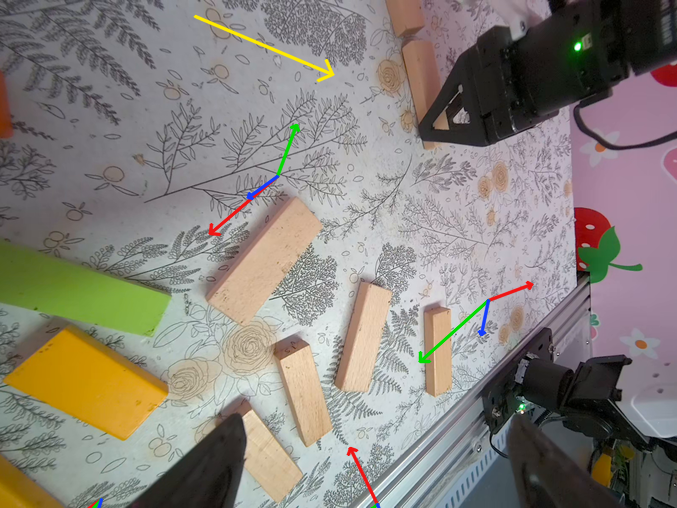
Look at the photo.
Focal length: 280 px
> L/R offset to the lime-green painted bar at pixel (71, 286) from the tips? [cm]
15.5 centimeters to the left
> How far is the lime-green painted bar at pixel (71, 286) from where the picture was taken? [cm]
14.3 centimeters
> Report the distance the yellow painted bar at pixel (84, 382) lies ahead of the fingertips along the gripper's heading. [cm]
4.3 centimeters
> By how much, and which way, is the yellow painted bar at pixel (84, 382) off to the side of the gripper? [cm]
15.2 centimeters to the left
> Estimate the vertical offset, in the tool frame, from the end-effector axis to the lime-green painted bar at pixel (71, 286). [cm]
1.4 centimeters up
